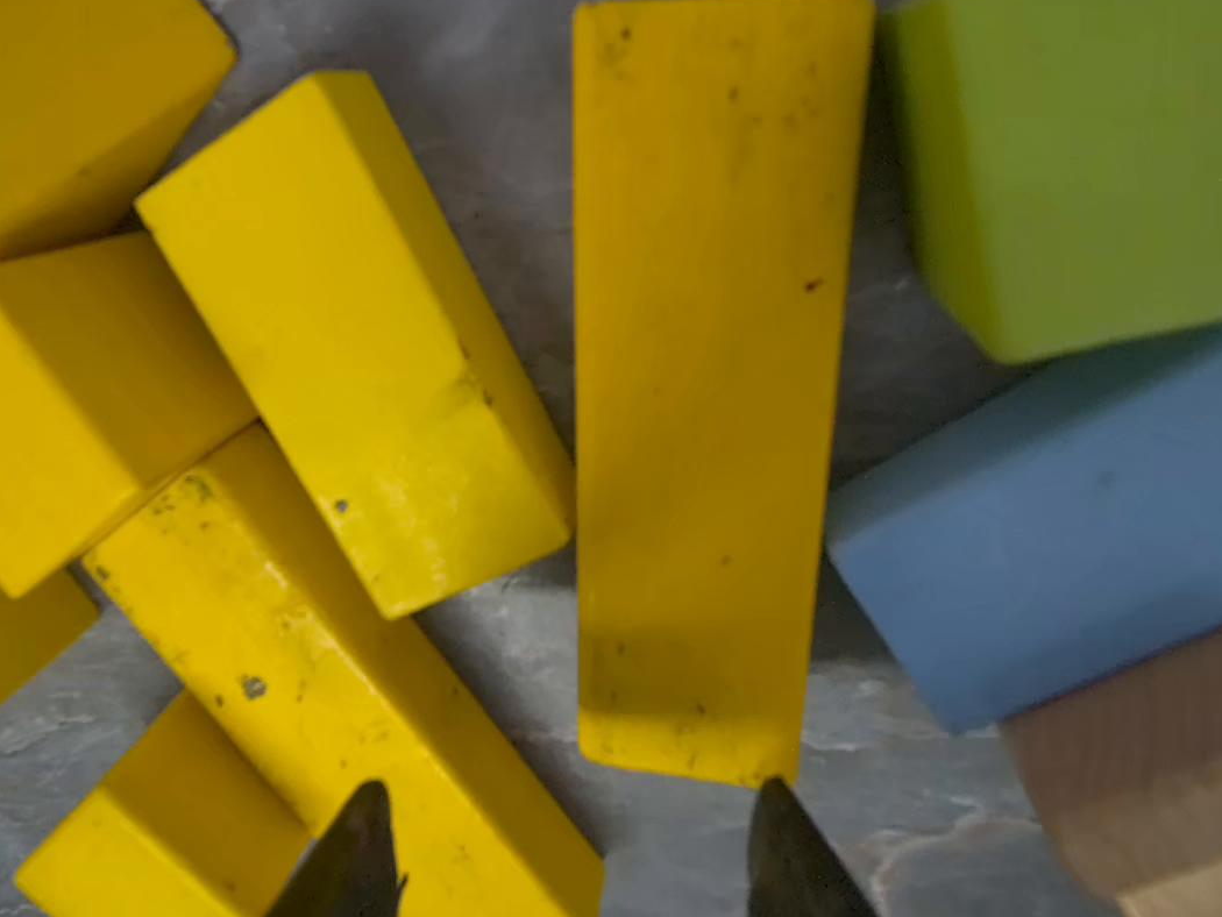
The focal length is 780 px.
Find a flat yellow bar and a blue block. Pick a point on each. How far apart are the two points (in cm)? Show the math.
Flat yellow bar: at (712, 386), depth ≈ 8.9 cm
Blue block: at (1167, 491), depth ≈ 8.3 cm
Offset across the image ≈ 4.8 cm
Depth offset = 8.9 - 8.3 = 0.6 cm
Straight-line distance = sqrt(offset across the image^2 + depth offset^2) = sqrt(4.8^2 + 0.6^2) = 4.8 cm
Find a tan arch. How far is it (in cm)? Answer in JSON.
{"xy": [1216, 796], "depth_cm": 7.7}
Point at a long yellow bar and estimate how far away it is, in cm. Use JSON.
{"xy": [335, 702], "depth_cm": 11.5}
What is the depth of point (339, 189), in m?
0.090
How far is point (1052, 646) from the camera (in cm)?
9.1
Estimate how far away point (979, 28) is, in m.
0.061
